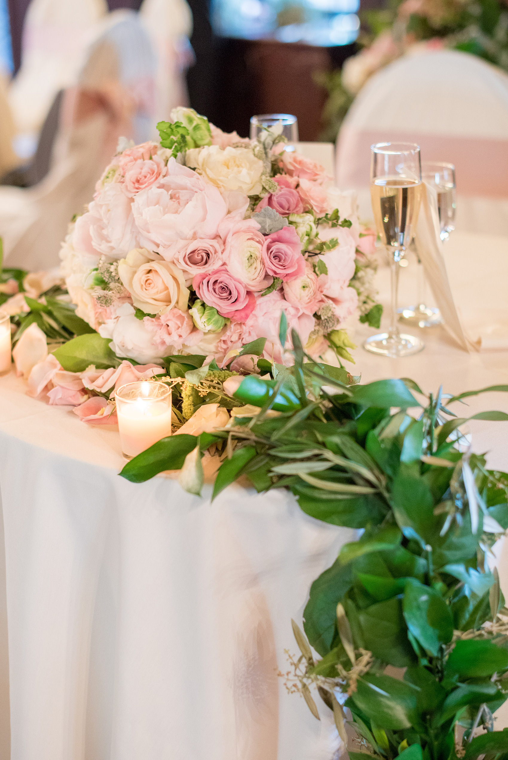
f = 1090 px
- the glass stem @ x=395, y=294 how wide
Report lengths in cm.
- ~0.7cm
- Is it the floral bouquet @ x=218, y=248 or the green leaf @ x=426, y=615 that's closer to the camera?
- the green leaf
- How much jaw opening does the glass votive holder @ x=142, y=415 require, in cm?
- ~4.8cm
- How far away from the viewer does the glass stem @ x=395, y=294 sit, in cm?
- ~118.5cm
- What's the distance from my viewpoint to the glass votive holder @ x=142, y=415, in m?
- ~0.952m
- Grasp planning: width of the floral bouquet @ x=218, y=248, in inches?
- ~11.2in
